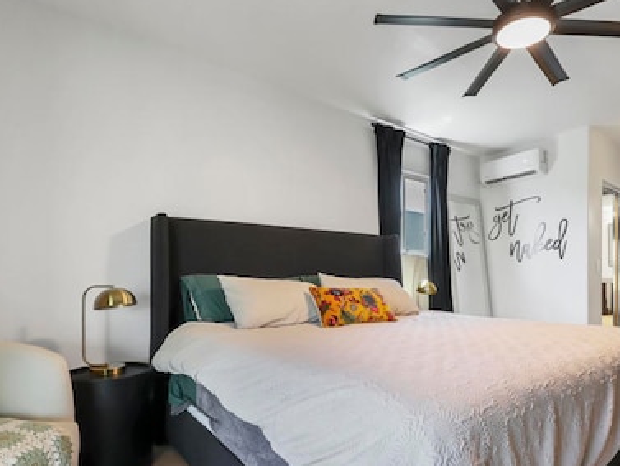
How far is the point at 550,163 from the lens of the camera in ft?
14.2

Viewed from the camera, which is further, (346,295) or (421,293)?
(421,293)

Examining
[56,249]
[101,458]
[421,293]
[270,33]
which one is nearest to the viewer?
[101,458]

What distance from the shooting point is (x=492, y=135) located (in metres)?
4.34

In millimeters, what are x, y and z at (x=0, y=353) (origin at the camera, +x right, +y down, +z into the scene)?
(-1365, 539, 1626)

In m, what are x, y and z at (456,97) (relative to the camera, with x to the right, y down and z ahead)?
(1.25, -1.12, 3.43)

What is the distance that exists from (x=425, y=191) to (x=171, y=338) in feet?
10.8

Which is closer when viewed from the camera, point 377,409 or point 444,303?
point 377,409

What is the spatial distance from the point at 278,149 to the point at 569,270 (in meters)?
3.29

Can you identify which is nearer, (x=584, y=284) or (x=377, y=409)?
(x=377, y=409)

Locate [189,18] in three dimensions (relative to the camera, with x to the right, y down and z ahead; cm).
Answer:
(-72, -125, 245)

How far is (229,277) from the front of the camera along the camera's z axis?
2443 millimetres

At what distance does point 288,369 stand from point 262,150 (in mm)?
2201

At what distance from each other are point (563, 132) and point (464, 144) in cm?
98

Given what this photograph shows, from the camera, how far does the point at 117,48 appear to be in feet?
8.40

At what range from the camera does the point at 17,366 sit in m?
1.61

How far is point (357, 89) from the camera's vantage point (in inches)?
130

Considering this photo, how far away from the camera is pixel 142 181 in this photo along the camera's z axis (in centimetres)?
254

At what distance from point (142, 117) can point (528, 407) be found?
2.63 metres

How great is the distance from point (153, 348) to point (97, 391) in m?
0.54

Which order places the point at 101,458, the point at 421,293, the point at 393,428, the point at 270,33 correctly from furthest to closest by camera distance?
the point at 421,293
the point at 270,33
the point at 101,458
the point at 393,428

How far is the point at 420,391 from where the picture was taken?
0.94 metres

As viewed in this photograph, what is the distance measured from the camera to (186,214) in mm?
2702
